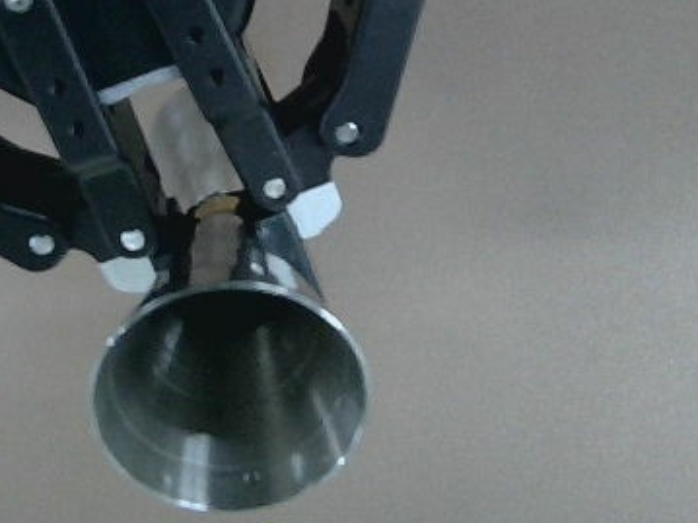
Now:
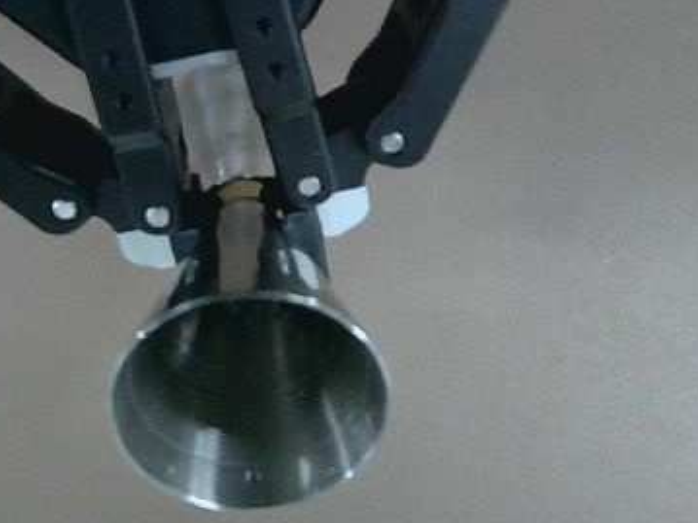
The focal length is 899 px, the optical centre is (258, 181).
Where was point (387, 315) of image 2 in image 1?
[414, 335]
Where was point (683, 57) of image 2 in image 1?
[668, 34]
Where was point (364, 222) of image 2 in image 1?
[375, 245]
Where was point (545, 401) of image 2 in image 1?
[589, 400]
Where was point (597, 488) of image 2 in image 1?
[660, 484]
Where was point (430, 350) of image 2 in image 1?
[463, 365]
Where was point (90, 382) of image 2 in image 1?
hidden
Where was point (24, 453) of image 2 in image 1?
out of view
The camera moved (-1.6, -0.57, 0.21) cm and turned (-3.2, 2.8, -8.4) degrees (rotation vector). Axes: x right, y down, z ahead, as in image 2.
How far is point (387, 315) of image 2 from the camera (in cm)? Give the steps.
In image 1: (414, 335)
Lens distortion: small
With the camera's turn undone = (414, 335) rotated by (3.2, -2.8, 8.4) degrees = (348, 301)
Disparity in x = 348 - 387 = -39 px
Pixels from centre = 348 - 258 = 90 px
Depth = (focal length × move right - pixels from centre × move ahead) / disparity = (899 × (-1.6) - 90 × 0.21) / (-39) = (-1438.4 - 18.9) / (-39) = -1457.3 / (-39) = 37.4 cm
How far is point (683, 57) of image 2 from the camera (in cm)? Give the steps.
In image 1: (668, 34)
Lens distortion: small
With the camera's turn undone = (668, 34) rotated by (3.2, -2.8, 8.4) degrees = (640, 44)
Disparity in x = 640 - 683 = -43 px
Pixels from centre = 640 - 258 = 382 px
Depth = (focal length × move right - pixels from centre × move ahead) / disparity = (899 × (-1.6) - 382 × 0.21) / (-43) = (-1438.4 - 80.22) / (-43) = -1518.62 / (-43) = 35.3 cm
